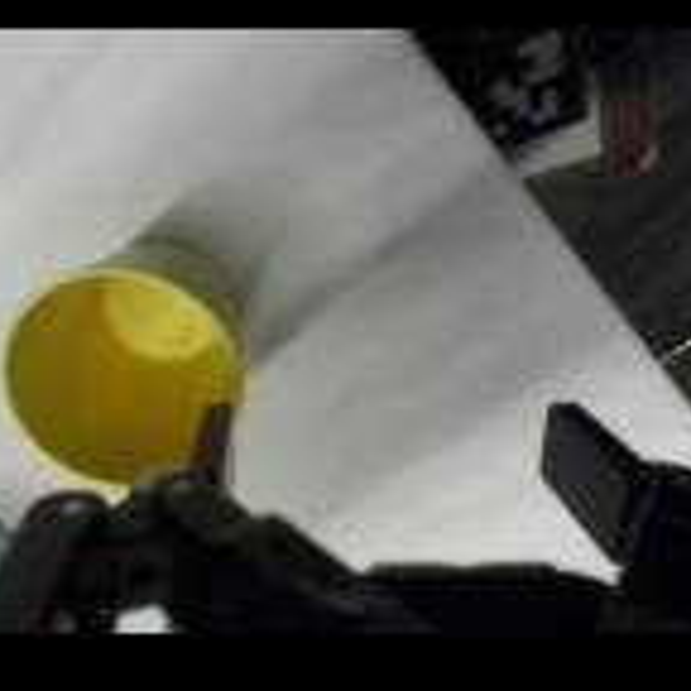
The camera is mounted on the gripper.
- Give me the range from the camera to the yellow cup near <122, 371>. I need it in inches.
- 9 inches
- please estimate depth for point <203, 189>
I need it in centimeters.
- 24 centimeters
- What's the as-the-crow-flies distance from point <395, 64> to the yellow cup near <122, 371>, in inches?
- 7 inches
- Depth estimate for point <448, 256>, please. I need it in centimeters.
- 26 centimeters
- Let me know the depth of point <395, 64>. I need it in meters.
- 0.23 meters
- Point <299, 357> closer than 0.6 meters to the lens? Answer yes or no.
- yes
